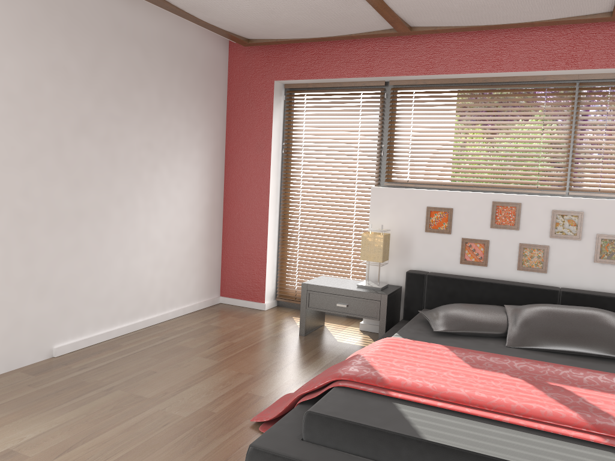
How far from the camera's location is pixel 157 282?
4331 mm

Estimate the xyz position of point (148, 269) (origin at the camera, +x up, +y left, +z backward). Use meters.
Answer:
(-0.31, 1.26, -4.22)

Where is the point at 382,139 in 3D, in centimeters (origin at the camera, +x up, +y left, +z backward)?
(79, -65, -460)

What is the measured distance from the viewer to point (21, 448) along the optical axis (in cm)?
234

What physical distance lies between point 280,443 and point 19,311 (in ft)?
6.59

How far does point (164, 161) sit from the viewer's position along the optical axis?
169 inches

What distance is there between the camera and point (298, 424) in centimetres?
228

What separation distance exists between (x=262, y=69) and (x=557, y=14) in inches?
96.8

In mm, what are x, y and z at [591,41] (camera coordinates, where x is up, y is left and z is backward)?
(1321, -1982, -3712)

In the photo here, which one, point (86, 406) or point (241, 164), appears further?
point (241, 164)

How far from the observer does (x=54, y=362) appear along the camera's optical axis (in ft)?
11.1

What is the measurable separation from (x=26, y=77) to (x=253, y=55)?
2187mm

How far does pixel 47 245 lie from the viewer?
336 cm

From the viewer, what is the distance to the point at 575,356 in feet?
9.95

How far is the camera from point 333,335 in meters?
4.26

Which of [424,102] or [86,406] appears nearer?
[86,406]

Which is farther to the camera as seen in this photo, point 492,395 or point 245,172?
point 245,172

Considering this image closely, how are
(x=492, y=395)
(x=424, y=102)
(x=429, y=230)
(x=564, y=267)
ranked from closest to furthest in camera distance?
(x=492, y=395) → (x=564, y=267) → (x=429, y=230) → (x=424, y=102)

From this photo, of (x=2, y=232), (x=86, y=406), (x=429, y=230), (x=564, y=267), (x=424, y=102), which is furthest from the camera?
(x=424, y=102)

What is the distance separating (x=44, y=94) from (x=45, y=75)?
117 mm

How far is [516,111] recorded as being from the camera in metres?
4.16

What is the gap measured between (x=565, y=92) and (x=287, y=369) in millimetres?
2897

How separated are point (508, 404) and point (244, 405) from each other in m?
1.38
